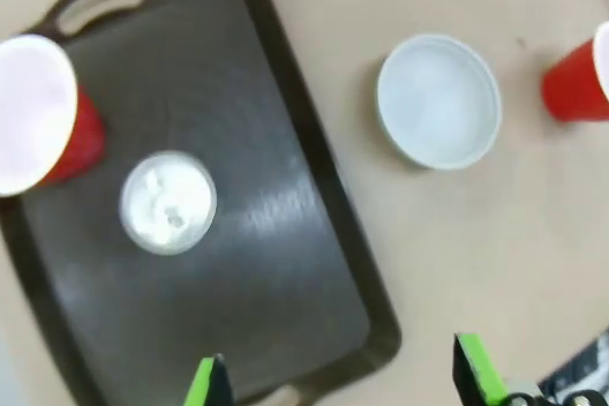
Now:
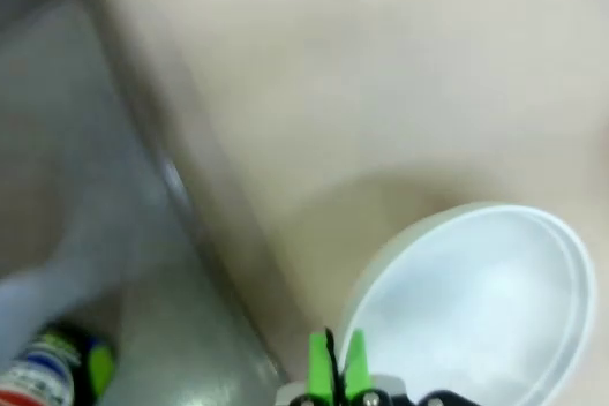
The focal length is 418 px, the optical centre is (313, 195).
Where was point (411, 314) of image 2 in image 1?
[395, 116]
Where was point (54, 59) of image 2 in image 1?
[206, 2]
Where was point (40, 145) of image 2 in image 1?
[193, 42]
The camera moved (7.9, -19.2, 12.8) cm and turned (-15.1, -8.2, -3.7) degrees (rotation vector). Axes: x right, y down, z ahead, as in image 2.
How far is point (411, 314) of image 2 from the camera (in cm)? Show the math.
In image 1: (395, 116)
Lens distortion: small
With the camera's turn undone = (395, 116) rotated by (15.1, 8.2, 3.7) degrees = (480, -5)
Shift in y = -5 − 314 = -319 px
Pixels from centre = -5 − 195 = -200 px
Depth = (focal length × move down − pixels from centre × move ahead) ÷ shift = (418 × (-19.2) − (-200) × 12.8) ÷ (-319) = (-8025.6 − (-2560)) ÷ (-319) = -5465.6 ÷ (-319) = 17.1 cm
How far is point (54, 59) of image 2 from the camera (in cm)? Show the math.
In image 1: (206, 2)
Lens distortion: too large to triangulate
Depth by eye ≈ 15.3 cm
